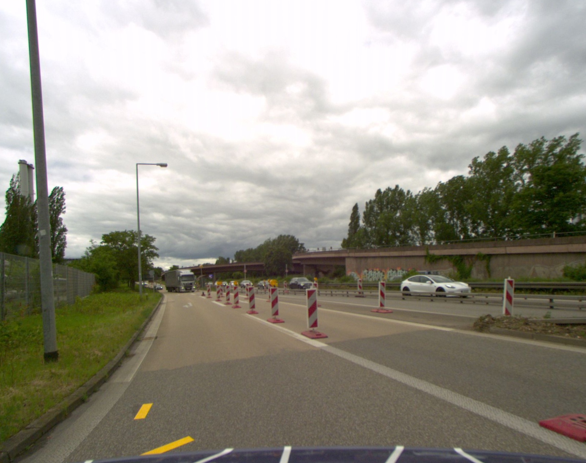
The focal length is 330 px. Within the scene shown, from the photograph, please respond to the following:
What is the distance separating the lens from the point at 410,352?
7472 millimetres

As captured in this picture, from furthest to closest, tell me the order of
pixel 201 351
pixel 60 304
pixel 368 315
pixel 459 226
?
pixel 459 226, pixel 60 304, pixel 368 315, pixel 201 351

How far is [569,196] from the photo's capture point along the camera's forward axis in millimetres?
35923

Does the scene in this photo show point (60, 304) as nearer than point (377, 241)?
Yes

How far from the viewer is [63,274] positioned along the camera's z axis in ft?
62.1

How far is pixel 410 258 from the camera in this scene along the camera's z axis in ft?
144

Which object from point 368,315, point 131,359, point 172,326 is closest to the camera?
point 131,359

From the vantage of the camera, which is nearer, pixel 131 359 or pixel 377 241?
pixel 131 359

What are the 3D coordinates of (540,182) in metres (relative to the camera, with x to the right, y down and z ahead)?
(28.05, -5.33, 39.17)

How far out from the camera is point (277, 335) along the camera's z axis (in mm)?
9557

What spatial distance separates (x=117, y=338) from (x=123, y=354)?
1702 mm

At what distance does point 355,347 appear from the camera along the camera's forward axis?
26.8ft

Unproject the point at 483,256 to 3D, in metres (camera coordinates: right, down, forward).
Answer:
(19.11, 2.68, 33.48)

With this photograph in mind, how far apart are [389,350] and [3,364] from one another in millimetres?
8168

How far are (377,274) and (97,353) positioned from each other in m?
47.5

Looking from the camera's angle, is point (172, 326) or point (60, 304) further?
point (60, 304)

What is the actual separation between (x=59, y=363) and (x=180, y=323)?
749cm

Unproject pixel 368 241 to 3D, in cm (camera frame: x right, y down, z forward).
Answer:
(1792, 262, 7970)

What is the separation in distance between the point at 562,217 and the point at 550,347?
3797 centimetres

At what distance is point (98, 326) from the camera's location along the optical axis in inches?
487

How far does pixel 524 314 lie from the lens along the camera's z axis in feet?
43.1

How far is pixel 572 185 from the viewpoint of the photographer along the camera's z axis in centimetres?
3709

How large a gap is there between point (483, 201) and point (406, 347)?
173ft
